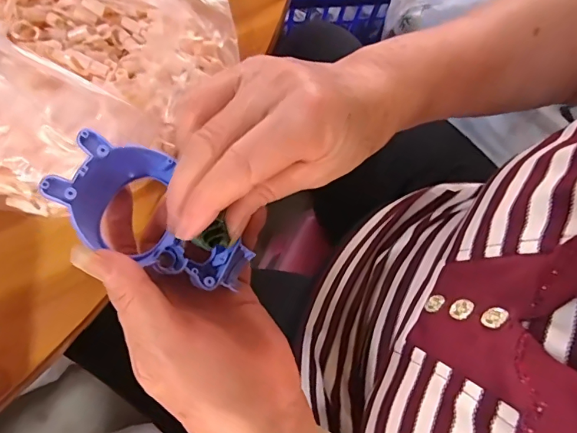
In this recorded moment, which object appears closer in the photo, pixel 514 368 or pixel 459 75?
pixel 514 368

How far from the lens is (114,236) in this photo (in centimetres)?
22.0

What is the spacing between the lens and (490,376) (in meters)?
0.187

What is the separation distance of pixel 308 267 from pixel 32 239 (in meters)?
0.319

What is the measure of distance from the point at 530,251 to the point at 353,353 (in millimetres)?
147

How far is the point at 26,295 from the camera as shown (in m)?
0.241

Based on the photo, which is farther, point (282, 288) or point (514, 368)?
point (282, 288)

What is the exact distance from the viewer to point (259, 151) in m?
0.182

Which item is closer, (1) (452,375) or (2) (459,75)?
(1) (452,375)

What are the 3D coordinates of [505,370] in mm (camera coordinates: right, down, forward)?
(86, 61, 182)

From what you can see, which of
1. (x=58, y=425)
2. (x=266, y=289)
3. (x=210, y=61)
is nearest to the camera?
(x=210, y=61)

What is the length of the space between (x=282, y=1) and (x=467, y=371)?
0.831 feet

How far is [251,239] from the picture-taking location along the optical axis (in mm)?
243

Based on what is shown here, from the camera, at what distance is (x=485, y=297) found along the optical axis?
21.7 cm

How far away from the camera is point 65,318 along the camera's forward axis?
0.803 ft

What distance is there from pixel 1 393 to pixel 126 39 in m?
0.217

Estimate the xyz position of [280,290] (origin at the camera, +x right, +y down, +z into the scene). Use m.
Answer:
(-0.009, 0.082, 0.490)

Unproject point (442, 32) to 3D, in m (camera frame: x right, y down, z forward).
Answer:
(0.087, -0.105, 0.257)

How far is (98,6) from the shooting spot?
0.872 feet

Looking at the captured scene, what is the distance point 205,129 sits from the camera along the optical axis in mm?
188

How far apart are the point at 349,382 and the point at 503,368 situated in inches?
5.59

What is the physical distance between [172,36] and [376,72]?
125mm

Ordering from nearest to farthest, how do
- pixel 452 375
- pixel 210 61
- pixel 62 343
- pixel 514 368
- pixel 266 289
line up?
pixel 514 368 → pixel 452 375 → pixel 62 343 → pixel 210 61 → pixel 266 289
